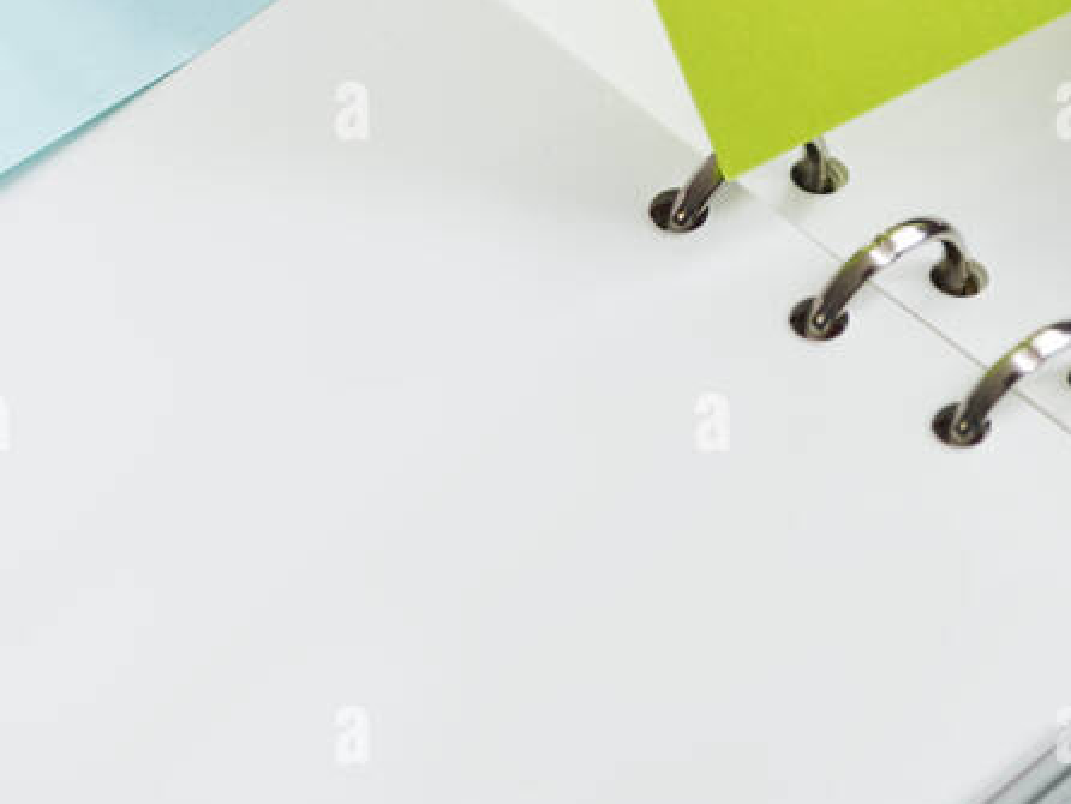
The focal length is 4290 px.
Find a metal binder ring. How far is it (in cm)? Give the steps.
Position in the image: (714, 181)
Opposite edges: (651, 210), (841, 159)
Apparent span = sqrt((841 - 651)^2 + (210 - 159)^2) = 197 px
Actual span ≈ 1.8 cm
Distance from the camera = focal length * actual span / apparent span = 4290 * 1.8 / 197 = 39.2 cm
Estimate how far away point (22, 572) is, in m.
0.38
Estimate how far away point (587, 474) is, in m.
0.39
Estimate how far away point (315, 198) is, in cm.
40.0
